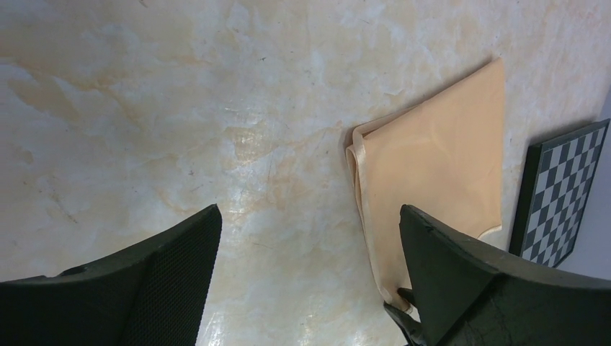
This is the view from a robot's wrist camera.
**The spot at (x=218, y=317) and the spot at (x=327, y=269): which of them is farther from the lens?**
The spot at (x=327, y=269).

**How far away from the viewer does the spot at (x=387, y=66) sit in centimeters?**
About 28cm.

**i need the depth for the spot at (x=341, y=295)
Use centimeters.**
About 32cm.

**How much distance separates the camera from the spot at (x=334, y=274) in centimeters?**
About 30cm.

